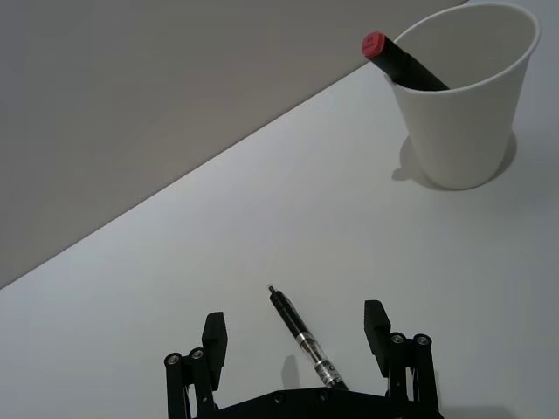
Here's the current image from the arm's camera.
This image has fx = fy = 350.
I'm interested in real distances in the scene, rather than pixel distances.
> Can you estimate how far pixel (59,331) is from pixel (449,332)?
14.9 inches
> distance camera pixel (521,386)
7.7 inches
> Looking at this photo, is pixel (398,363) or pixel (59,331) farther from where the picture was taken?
pixel (59,331)
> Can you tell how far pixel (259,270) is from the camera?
12.3 inches
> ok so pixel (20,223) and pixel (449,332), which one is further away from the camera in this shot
pixel (20,223)
